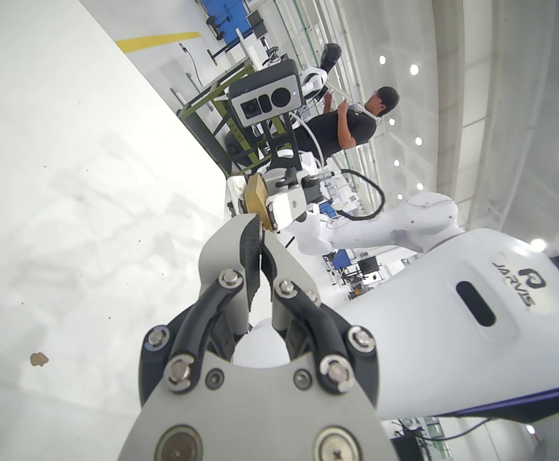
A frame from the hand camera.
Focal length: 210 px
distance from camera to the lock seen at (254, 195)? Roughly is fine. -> Estimated at 0.13 metres.
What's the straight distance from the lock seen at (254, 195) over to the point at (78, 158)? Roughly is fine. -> Around 0.29 metres, point to point.
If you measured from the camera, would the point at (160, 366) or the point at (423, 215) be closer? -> The point at (160, 366) is nearer.
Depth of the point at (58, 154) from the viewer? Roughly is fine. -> It's roughly 0.24 metres from the lens.
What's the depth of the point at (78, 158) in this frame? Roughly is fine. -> Approximately 0.27 metres.
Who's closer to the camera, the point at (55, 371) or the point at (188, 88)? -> The point at (55, 371), it seems.
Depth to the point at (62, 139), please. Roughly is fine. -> 0.25 metres or so.
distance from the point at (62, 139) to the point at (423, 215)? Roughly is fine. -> approx 0.66 metres
